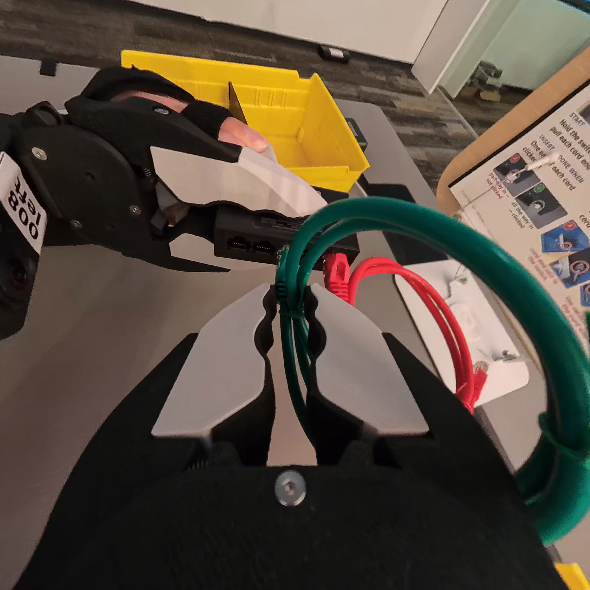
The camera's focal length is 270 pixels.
sensor-to-white base plate at (x=477, y=329) distance ... 41.5 centimeters
farther from lens, the switch at (x=252, y=232) or the yellow bin at (x=286, y=122) ... the yellow bin
3D distance between the brown board at (x=543, y=208) and the grey table at (x=80, y=328) ... 48.4 centimeters
the brown board at (x=543, y=208) camera distance ... 26.2 centimeters
est. distance the white base plate at (x=477, y=329) to the yellow bin at (x=286, y=122) ... 47.8 centimeters
range to the grey table at (x=80, y=328) ... 28.0 centimeters
closest to lens, the point at (x=477, y=130) or the point at (x=343, y=245) ... the point at (x=343, y=245)
depth to the point at (x=499, y=420) ... 36.4 centimeters
